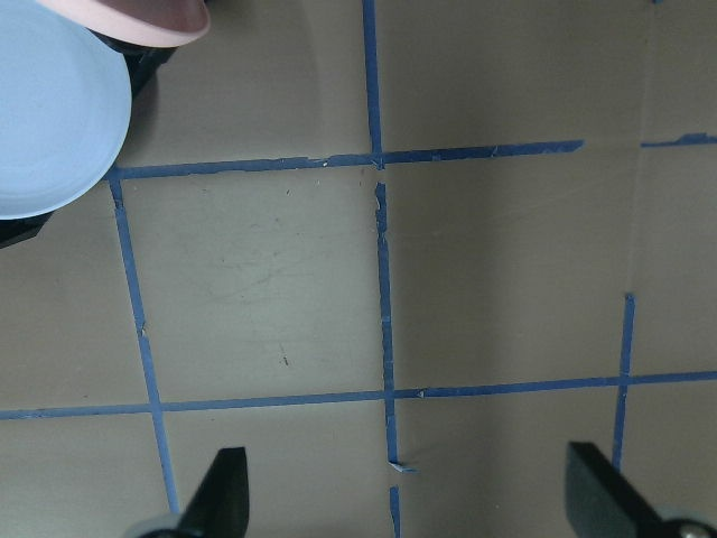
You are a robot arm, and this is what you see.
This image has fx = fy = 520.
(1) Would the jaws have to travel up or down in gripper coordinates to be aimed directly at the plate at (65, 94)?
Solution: Up.
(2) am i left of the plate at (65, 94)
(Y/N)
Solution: N.
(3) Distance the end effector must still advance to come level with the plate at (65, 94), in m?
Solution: About 0.262 m.
